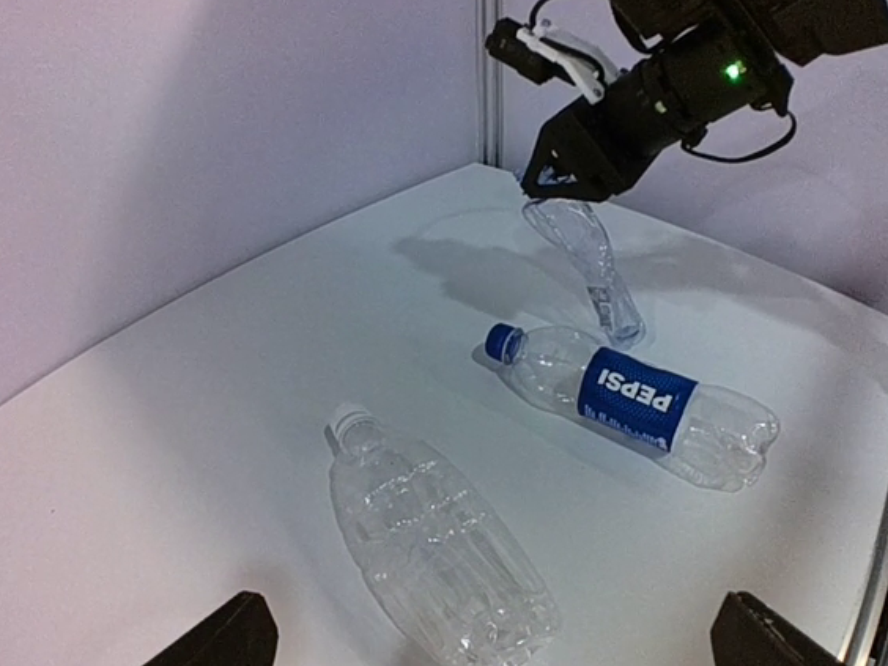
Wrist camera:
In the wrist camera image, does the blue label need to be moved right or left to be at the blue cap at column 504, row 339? Left.
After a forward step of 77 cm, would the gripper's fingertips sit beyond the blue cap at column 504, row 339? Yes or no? Yes.
